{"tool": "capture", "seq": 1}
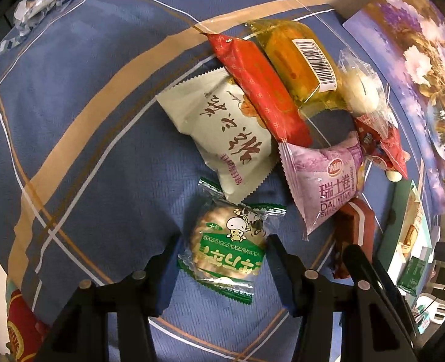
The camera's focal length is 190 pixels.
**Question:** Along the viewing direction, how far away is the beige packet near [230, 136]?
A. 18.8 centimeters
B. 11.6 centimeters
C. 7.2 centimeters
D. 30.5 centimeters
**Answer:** B

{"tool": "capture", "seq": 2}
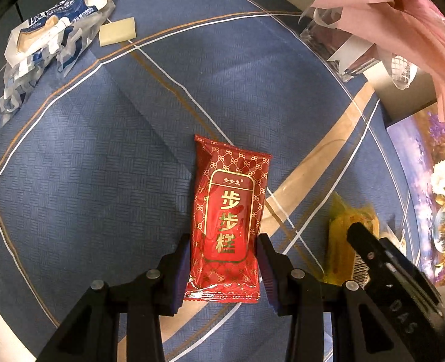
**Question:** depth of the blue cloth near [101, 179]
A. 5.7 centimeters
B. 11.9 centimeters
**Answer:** B

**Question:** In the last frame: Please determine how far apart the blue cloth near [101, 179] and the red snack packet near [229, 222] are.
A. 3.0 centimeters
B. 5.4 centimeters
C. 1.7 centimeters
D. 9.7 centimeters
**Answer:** D

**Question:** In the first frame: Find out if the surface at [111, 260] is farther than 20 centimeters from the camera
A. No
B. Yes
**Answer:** A

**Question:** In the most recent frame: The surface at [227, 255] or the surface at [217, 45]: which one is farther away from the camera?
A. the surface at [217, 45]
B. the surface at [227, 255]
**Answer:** A

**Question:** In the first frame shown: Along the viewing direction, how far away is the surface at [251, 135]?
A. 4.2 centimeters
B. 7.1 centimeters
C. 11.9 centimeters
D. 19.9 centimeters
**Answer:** C

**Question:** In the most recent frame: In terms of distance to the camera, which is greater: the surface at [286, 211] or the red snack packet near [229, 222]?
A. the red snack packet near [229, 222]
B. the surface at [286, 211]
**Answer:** B

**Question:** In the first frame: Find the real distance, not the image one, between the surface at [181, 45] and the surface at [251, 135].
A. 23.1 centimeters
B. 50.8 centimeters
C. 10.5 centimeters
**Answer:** C

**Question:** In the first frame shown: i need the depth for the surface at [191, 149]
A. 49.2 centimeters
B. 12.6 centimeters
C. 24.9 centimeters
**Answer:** B

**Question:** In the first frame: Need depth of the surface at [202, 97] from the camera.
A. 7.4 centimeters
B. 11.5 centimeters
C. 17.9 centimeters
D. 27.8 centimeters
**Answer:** B

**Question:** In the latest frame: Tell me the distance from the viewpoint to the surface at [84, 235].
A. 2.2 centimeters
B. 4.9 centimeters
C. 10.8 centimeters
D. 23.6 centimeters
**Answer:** C

